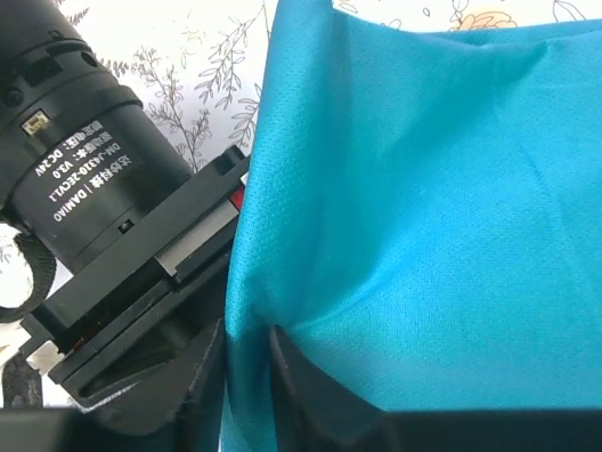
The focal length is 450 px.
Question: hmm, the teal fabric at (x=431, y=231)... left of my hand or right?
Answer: Right

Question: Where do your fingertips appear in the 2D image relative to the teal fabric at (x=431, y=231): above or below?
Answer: Below

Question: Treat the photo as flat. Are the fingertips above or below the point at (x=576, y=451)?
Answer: Above

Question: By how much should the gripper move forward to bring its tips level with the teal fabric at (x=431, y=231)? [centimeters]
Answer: About 3.1 cm

